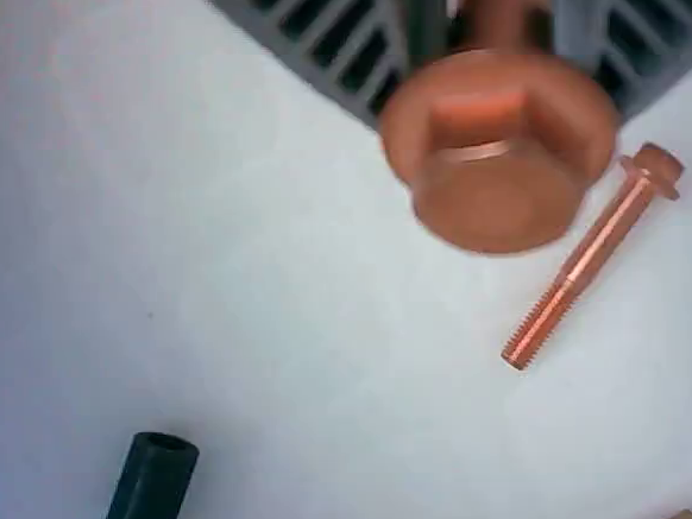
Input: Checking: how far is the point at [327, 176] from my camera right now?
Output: Depth: 0.293m.
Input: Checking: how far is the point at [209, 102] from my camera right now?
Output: Depth: 0.305m.
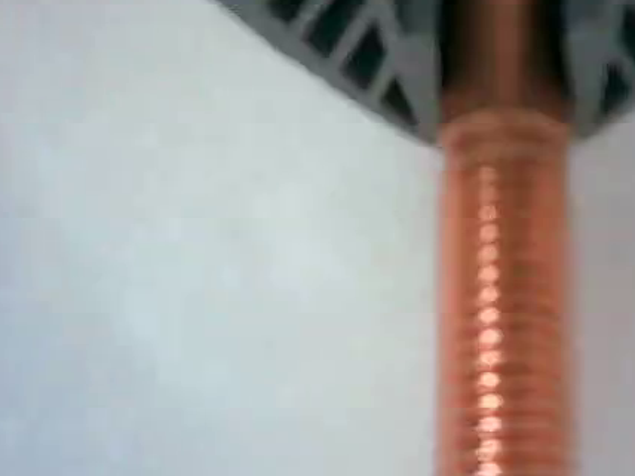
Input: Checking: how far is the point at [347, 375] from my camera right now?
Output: Depth: 0.135m.
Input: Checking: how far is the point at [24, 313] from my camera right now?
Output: Depth: 0.125m.
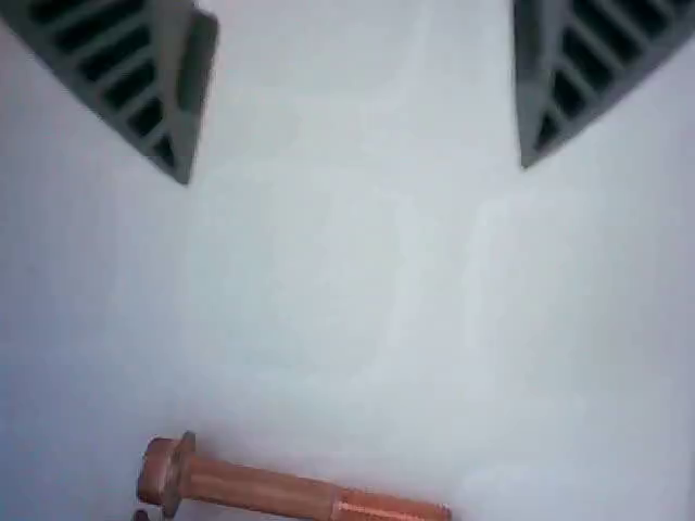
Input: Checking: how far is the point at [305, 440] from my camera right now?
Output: Depth: 0.229m.
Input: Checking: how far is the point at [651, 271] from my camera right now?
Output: Depth: 0.216m.
